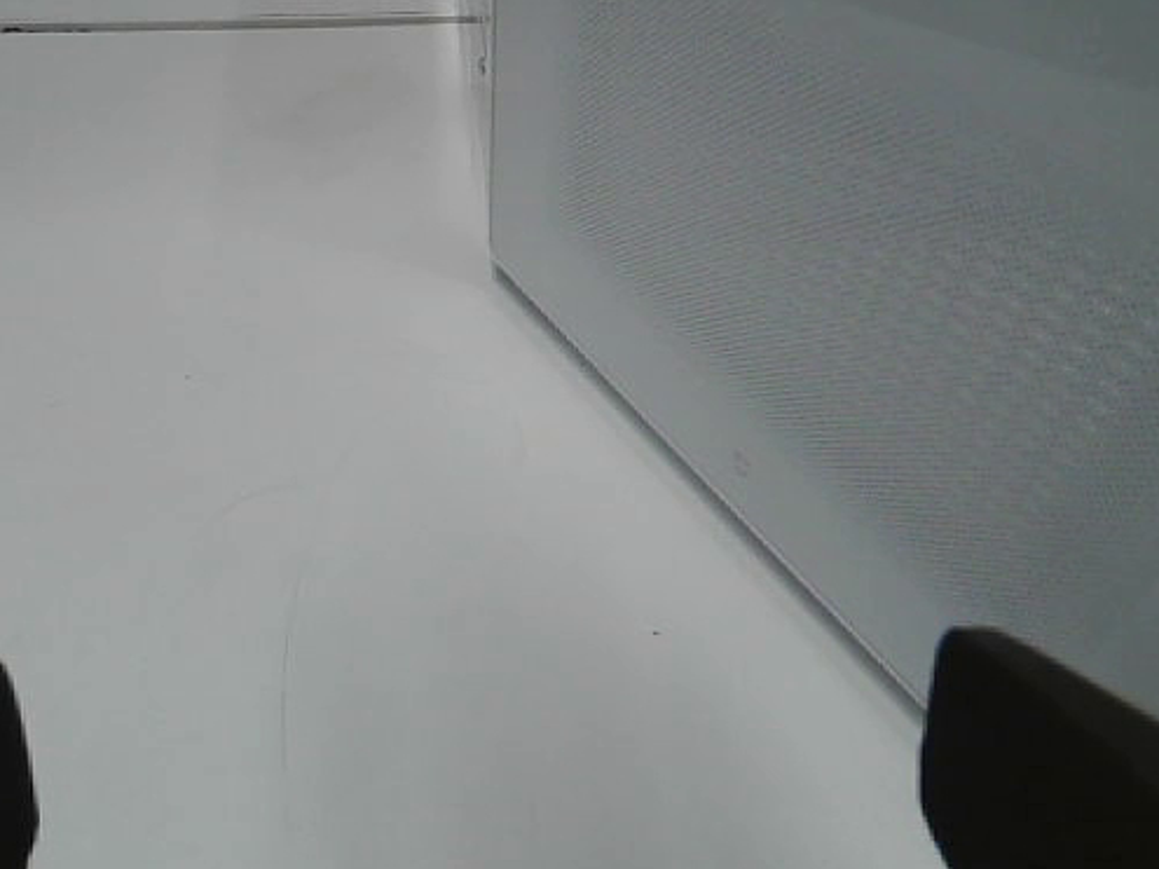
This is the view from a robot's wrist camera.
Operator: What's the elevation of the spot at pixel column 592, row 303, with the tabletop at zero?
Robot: ~1.5 inches
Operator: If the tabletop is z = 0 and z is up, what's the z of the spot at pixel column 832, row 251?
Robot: ~5.5 inches
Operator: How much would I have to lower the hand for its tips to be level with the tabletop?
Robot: ~9.6 inches
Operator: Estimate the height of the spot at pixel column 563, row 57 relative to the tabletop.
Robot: ~5.2 inches
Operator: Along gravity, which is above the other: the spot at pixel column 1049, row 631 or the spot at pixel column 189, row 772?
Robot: the spot at pixel column 1049, row 631
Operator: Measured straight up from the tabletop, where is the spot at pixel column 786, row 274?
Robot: ~4.8 inches
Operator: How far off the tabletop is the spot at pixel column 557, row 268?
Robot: ~1.6 inches
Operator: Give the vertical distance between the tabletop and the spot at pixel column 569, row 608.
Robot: ~0.0 inches
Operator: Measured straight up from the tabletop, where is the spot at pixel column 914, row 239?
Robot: ~6.3 inches
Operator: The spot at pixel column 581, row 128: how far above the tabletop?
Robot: ~4.4 inches
